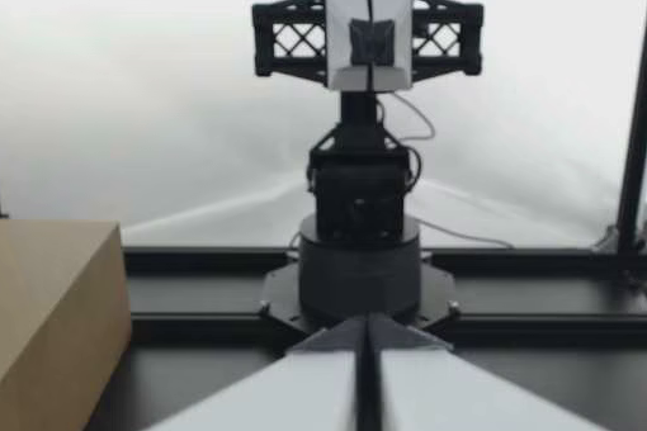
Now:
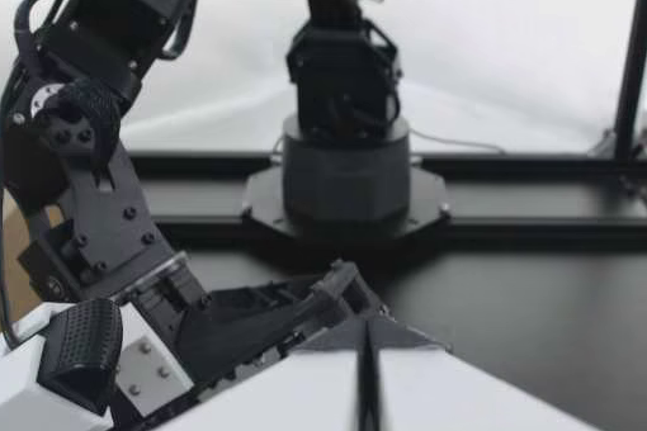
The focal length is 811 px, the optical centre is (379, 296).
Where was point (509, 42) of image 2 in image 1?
[514, 143]
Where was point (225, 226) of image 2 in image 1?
[242, 323]
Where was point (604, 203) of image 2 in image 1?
[608, 299]
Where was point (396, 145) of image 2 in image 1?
[408, 245]
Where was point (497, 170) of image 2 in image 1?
[505, 265]
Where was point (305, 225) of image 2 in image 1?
[319, 322]
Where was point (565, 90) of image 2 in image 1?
[568, 188]
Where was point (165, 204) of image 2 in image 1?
[184, 301]
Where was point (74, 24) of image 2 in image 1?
moved
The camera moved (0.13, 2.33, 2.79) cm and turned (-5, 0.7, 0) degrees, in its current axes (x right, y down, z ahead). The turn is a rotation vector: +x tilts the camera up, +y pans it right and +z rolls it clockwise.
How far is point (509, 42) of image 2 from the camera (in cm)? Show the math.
Same point in image 1: (514, 143)
Lens distortion: small
With the camera's turn undone = (514, 143) rotated by (5, -0.7, 0) degrees = (507, 69)
Parallax in y = 69 - 42 = 27 px
Pixels from centre = 69 - 296 = -227 px
Depth = (focal length · move down - pixels from centre · move ahead) / parallax = (811 · 2.33 - (-227) · 2.79) / 27 = (1889.63 - (-633.33)) / 27 = 2522.96 / 27 = 93.4 cm
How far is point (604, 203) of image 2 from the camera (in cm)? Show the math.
Same point in image 1: (608, 299)
Lens distortion: small
With the camera's turn undone = (608, 299) rotated by (5, -0.7, 0) degrees = (598, 228)
Parallax in y = 228 - 203 = 25 px
Pixels from centre = 228 - 296 = -68 px
Depth = (focal length · move down - pixels from centre · move ahead) / parallax = (811 · 2.33 - (-68) · 2.79) / 25 = (1889.63 - (-189.72)) / 25 = 2079.35 / 25 = 83.2 cm
